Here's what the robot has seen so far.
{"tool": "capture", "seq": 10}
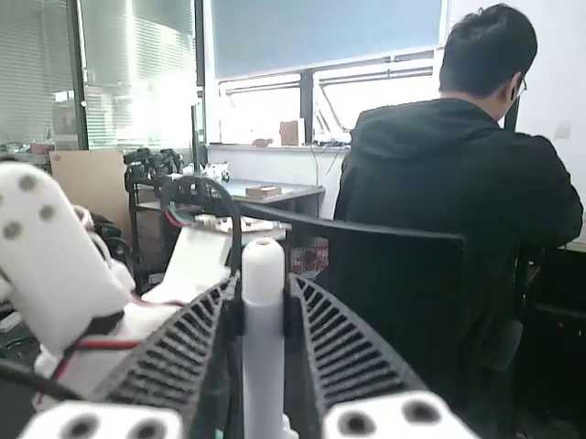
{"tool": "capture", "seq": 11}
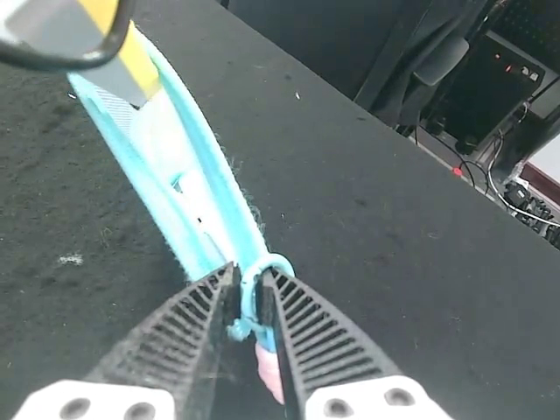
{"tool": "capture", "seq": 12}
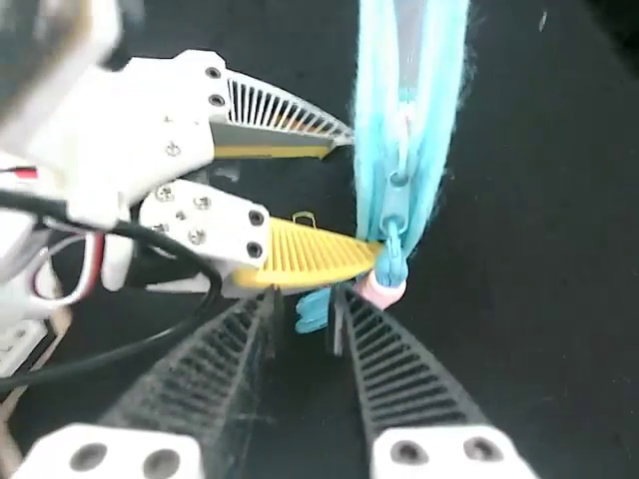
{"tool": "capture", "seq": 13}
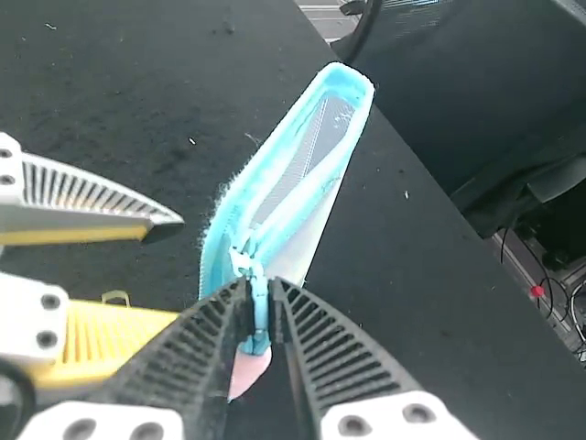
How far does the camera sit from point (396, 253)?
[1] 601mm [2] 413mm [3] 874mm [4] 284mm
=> [2] 413mm
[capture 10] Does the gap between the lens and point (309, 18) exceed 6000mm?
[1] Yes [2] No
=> [2] No
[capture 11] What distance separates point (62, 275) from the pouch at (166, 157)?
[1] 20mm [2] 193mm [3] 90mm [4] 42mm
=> [2] 193mm
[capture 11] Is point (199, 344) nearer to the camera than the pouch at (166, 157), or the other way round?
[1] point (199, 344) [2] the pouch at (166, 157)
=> [1] point (199, 344)
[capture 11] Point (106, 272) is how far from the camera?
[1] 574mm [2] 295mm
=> [2] 295mm
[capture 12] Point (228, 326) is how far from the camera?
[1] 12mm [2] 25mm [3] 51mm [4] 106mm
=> [4] 106mm
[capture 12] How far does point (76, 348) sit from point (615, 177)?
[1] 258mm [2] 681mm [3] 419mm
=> [3] 419mm
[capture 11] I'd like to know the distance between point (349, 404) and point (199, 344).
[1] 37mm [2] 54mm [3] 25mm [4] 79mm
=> [1] 37mm
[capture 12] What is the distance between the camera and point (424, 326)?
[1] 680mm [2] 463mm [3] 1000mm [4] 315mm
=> [4] 315mm
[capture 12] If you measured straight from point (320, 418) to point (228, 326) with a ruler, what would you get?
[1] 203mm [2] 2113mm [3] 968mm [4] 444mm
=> [1] 203mm
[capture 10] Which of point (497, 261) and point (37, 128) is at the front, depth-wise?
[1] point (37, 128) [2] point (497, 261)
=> [2] point (497, 261)
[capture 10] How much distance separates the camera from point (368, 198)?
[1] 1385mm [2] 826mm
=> [2] 826mm
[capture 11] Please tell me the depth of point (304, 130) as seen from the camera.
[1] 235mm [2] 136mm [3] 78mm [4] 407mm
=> [4] 407mm
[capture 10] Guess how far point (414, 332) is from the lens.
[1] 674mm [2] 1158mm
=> [1] 674mm
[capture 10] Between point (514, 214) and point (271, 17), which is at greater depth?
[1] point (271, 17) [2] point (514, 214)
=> [1] point (271, 17)
